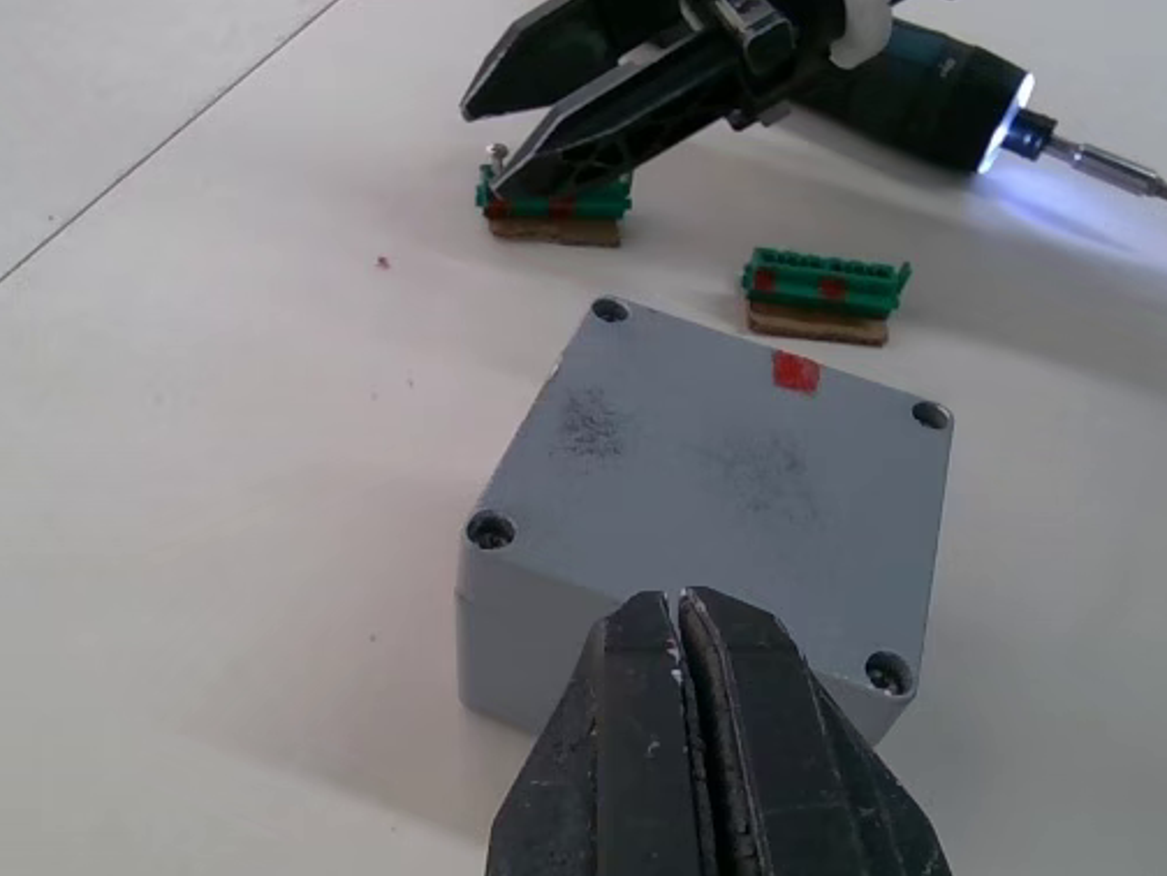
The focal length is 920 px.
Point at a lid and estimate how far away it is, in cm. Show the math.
Position in the image: (762, 457)
Opposite edges: (533, 404), (932, 583)
Span in pixels = sqrt((932 - 533)**2 + (583 - 404)**2) = 437 px
True span ~ 6.9 cm
Depth = focal length * true span / span in pixels = 920 * 6.9 / 437 = 14.5 cm
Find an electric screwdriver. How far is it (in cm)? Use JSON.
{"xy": [934, 100], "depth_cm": 29.1}
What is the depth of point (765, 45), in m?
0.207
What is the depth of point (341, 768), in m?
0.157
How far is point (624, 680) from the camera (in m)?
0.072
